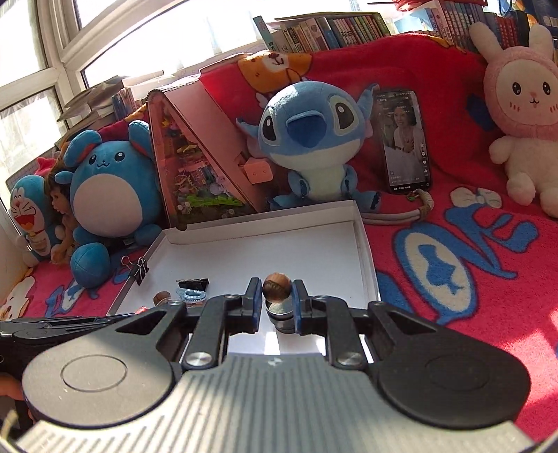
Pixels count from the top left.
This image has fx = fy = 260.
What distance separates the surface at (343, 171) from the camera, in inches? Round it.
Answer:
14 inches
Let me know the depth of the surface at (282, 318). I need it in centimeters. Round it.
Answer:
21 centimeters
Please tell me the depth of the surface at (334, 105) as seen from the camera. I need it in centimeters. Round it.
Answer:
29 centimeters
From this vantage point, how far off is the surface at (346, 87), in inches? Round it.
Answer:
14 inches
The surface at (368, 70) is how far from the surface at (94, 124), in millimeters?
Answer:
540 millimeters
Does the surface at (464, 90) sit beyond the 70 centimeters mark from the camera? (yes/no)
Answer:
No
